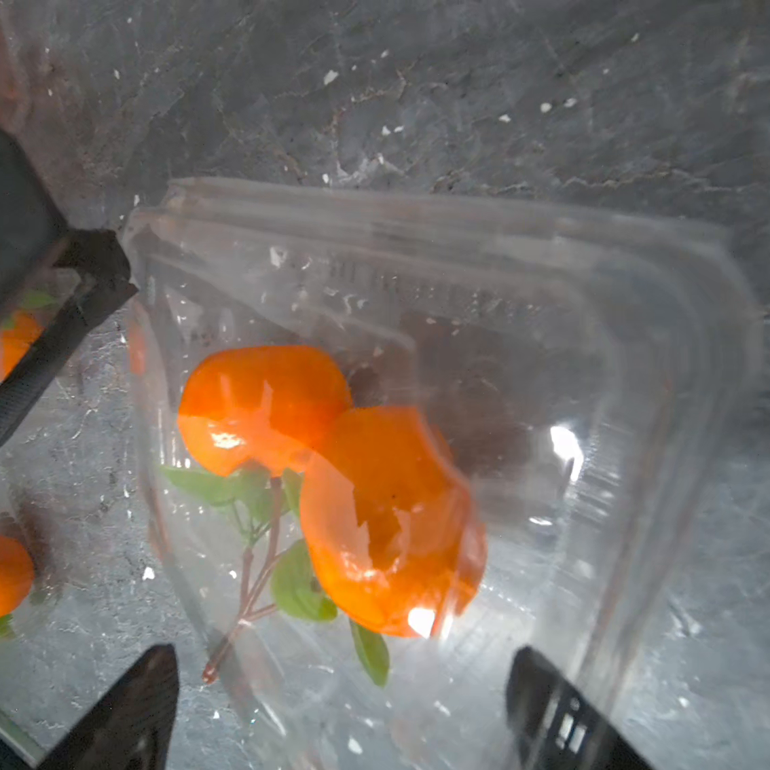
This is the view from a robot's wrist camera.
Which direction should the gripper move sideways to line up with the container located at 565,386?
right
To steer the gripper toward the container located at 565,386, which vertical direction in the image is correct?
up
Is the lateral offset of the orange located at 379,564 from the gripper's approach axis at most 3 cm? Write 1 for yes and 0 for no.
1
